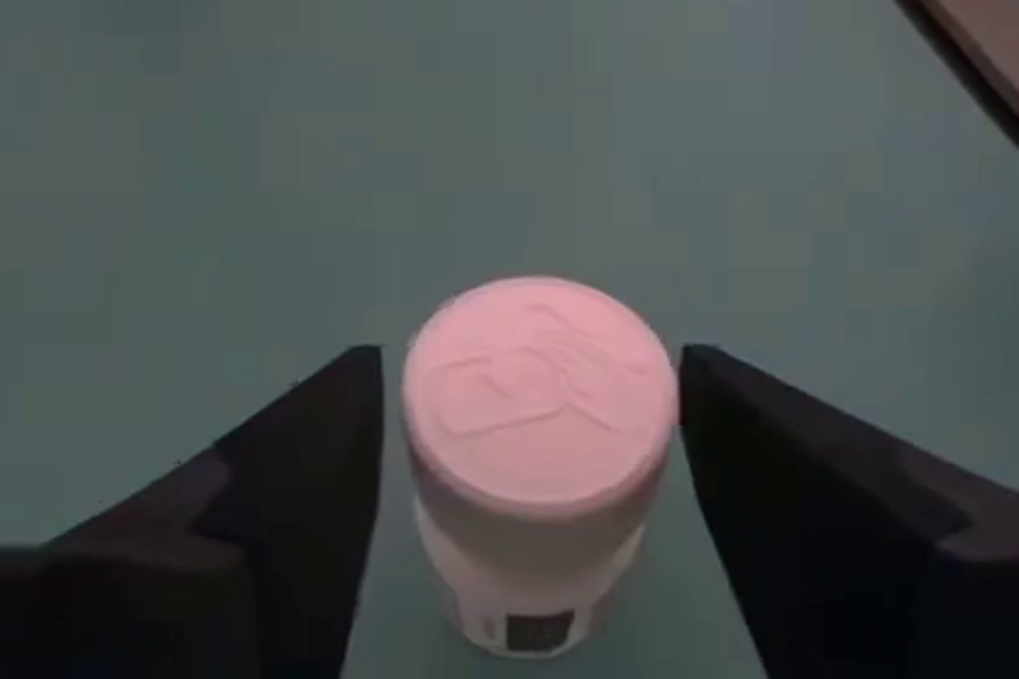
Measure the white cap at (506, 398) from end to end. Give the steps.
Actual span ≈ 3.1 cm
Opposite edges: (404, 398), (675, 398)
Apparent span = 675 − 404 = 271 px
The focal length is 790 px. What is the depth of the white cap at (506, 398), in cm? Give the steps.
Distance = focal length × actual span ÷ apparent span = 790 × 3.1 ÷ 271 = 9.0 cm
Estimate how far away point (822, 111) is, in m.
0.215
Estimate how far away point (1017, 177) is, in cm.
19.6
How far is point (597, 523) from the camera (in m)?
0.086
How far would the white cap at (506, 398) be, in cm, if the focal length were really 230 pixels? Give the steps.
Distance = focal length × actual span ÷ apparent span = 230 × 3.1 ÷ 271 = 2.6 cm
